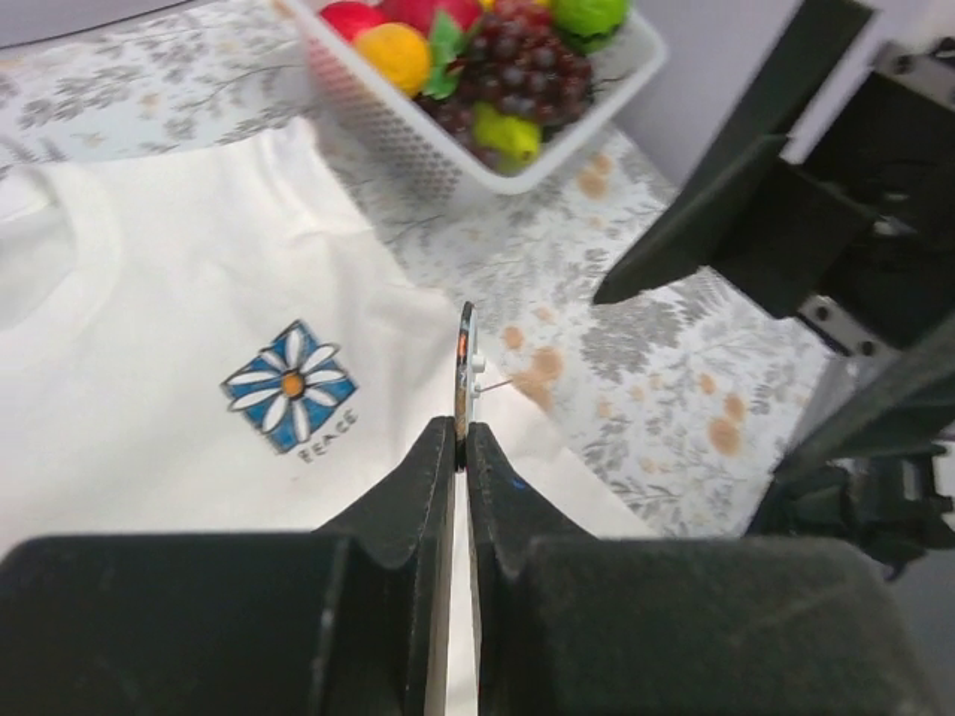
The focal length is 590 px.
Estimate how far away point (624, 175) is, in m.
0.677
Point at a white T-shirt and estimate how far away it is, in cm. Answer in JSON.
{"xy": [224, 361], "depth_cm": 41.7}
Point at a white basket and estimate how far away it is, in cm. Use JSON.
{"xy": [369, 108], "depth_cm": 48.5}
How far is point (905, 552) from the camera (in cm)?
45.8
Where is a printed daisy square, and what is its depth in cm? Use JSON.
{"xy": [293, 387], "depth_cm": 42.6}
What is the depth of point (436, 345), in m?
0.471
